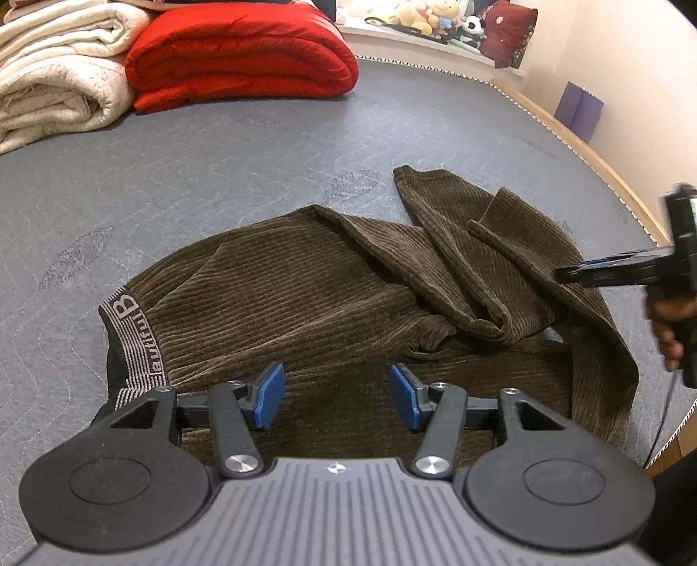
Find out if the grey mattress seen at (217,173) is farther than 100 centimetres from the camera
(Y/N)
N

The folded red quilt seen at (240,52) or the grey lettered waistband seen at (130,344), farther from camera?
the folded red quilt

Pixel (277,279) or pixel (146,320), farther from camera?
pixel (277,279)

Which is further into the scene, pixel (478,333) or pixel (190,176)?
pixel (190,176)

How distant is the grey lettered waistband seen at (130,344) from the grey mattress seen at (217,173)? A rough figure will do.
33 centimetres

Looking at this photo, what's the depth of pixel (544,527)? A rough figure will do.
4 centimetres

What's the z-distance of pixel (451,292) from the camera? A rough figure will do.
37 centimetres

